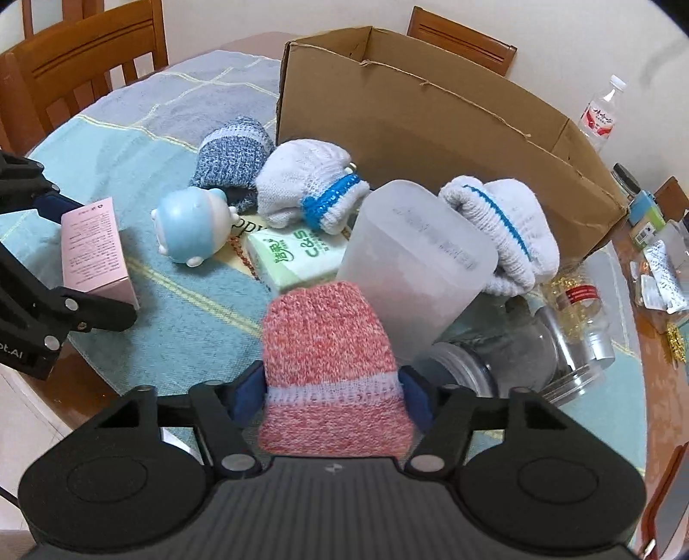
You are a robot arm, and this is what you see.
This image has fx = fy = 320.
lens-to-surface at (260, 370) distance (meters): 0.12
the surface at (558, 347) depth from viewpoint (meters): 0.16
the surface at (557, 349) distance from lens (meters): 0.16
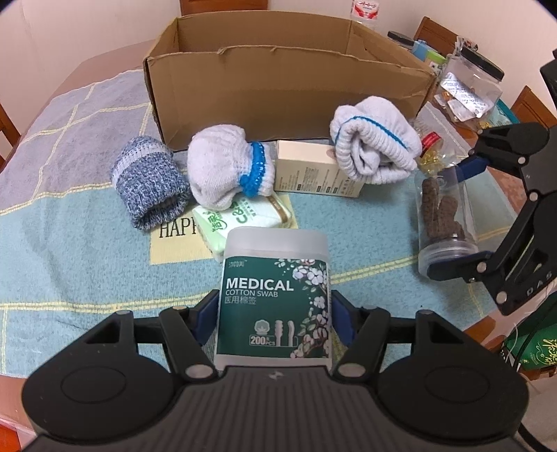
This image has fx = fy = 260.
lens-to-surface at (407, 304) distance (meters): 0.17
the surface at (250, 205) depth from viewpoint (meters): 0.18
the surface at (339, 218) distance from lens (meters): 0.21
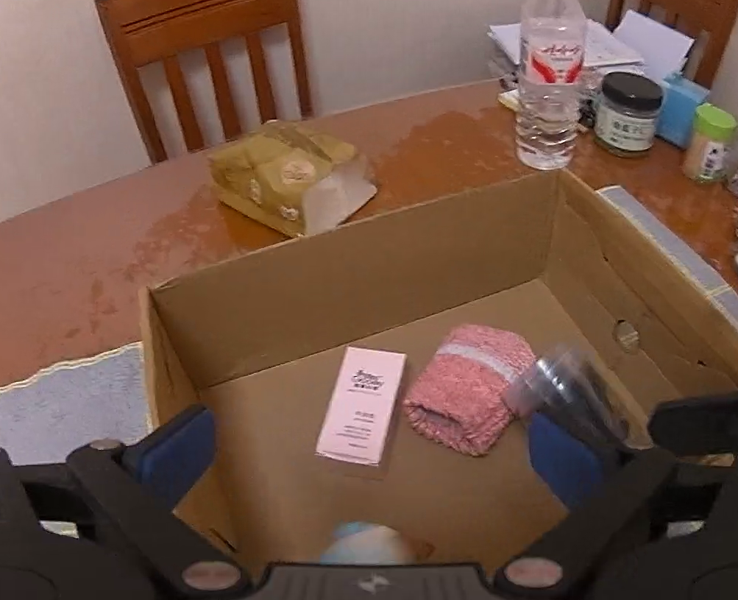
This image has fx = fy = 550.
lens-to-surface at (68, 239) distance (meters): 0.50
the surface at (307, 183) depth from viewpoint (meters): 0.44
the surface at (547, 154) distance from lens (meters): 0.51
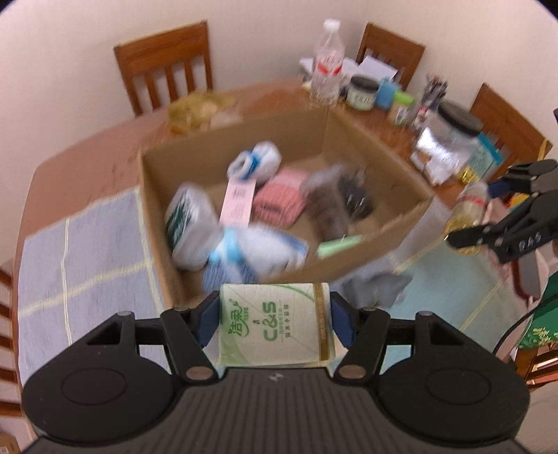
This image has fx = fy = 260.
lens-to-surface at (174, 110) distance (meters): 0.44
the surface at (88, 155) depth from viewpoint (meters): 0.43
the surface at (349, 192) distance from lens (meters): 0.33
